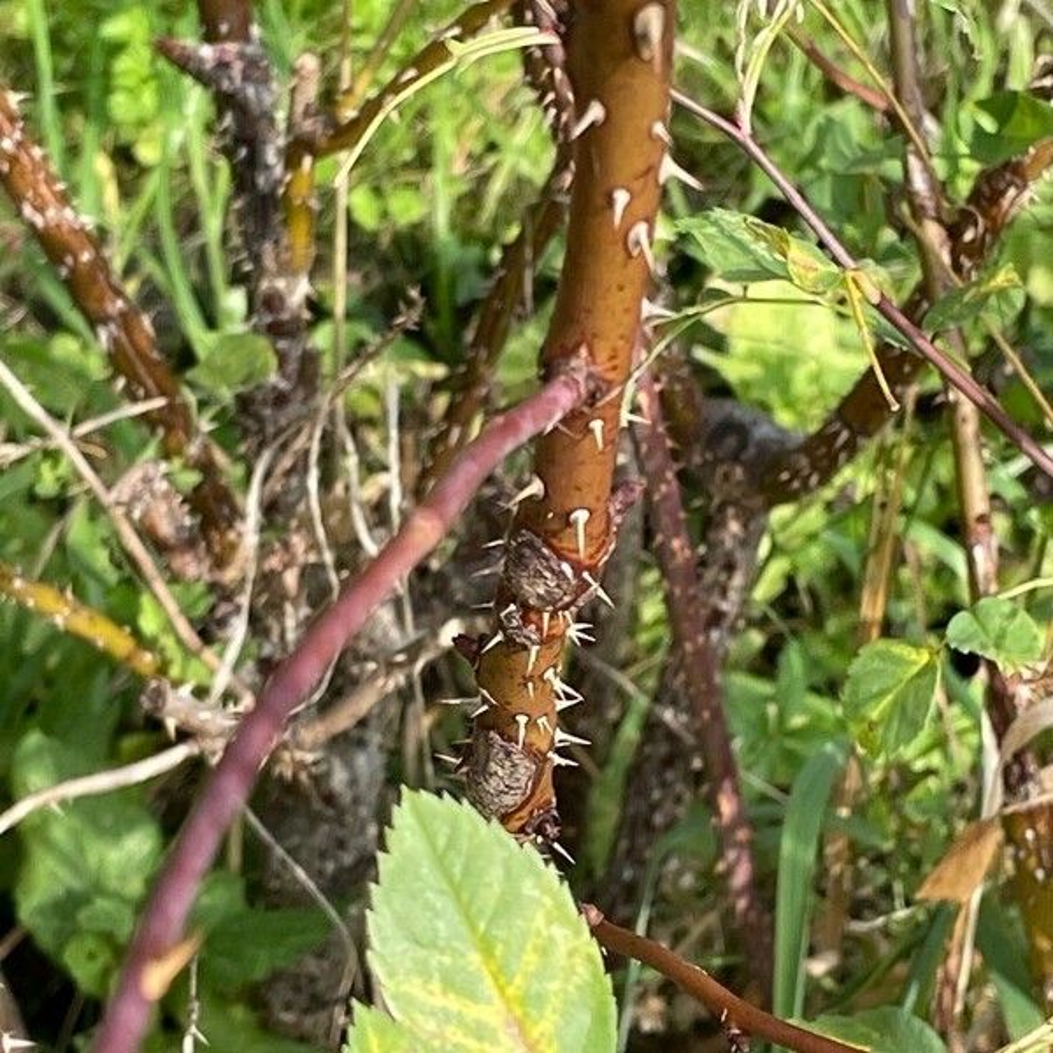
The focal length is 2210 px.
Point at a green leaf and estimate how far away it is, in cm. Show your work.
Pixel: (801, 873)
Edge pixels: (780, 1013), (829, 743)
Size in the image = √((829 - 780)² + (1013 - 743)²) = 274 px
Real size ≈ 7.2 cm
Distance = focal length × real size / size in the image = 2210 × 7.2 / 274 = 58.1 cm
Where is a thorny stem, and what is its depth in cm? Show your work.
Pixel: (299, 688)
Edge pixels: (93, 1046), (578, 362)
Size in the image = √((578 - 93)² + (1046 - 362)²) = 838 px
Real size ≈ 11.8 cm
Distance = focal length × real size / size in the image = 2210 × 11.8 / 838 = 31.1 cm
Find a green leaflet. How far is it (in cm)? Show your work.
Pixel: (890, 695)
Edge pixels: (873, 757), (906, 644)
Size in the image = √((906 - 873)² + (757 - 644)²) = 118 px
Real size ≈ 2.5 cm
Distance = focal length × real size / size in the image = 2210 × 2.5 / 118 = 46.8 cm
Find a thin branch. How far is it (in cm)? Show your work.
Pixel: (704, 681)
Edge pixels: (641, 381), (767, 992)
Size in the image = √((767 - 641)² + (992 - 381)²) = 624 px
Real size ≈ 15.8 cm
Distance = focal length × real size / size in the image = 2210 × 15.8 / 624 = 56.0 cm
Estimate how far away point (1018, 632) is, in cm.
46.1
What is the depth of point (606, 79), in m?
0.34
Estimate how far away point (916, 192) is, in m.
0.52
